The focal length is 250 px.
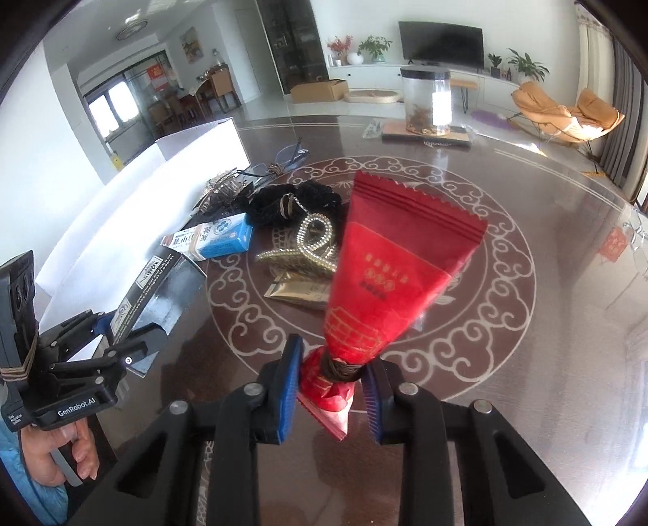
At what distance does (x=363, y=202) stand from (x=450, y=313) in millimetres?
148

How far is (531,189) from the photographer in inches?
9.77

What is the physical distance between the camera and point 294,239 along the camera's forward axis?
10.31 inches

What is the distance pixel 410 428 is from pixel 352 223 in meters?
0.07

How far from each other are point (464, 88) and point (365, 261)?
260.0cm

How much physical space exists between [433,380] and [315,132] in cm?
48.0

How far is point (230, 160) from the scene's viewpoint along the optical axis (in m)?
0.36

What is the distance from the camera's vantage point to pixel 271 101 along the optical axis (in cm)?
291.9

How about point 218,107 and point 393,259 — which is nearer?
point 393,259

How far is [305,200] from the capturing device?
24.0 centimetres

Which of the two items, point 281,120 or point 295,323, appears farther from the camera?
point 281,120

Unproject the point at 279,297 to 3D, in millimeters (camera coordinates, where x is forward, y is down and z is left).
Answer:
(220, 17, 44)

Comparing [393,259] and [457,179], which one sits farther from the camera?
[457,179]

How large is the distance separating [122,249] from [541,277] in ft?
1.58

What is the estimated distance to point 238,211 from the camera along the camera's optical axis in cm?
28.2

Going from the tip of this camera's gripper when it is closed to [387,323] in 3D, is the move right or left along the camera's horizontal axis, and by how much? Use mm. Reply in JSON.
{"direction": "right", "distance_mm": 17}

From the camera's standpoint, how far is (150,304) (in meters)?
0.16

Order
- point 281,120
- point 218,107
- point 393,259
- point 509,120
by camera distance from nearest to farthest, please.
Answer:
point 393,259
point 281,120
point 509,120
point 218,107

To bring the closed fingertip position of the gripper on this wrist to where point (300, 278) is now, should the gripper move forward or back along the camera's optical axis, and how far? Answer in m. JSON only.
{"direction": "forward", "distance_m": 0.099}

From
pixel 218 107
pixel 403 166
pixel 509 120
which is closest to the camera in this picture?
pixel 403 166

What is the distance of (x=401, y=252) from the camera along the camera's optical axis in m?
0.07

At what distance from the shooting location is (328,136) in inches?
16.59

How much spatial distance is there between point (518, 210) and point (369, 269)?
0.28 metres

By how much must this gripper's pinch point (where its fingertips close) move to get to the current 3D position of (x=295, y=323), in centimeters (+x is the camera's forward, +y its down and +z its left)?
(7.4, 0.0, 2.8)

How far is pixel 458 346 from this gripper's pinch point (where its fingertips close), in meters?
0.10

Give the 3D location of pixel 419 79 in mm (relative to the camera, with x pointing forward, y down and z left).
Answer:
(271, -304, -139)

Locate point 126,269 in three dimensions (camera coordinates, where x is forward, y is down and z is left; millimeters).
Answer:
(255, -12, 273)
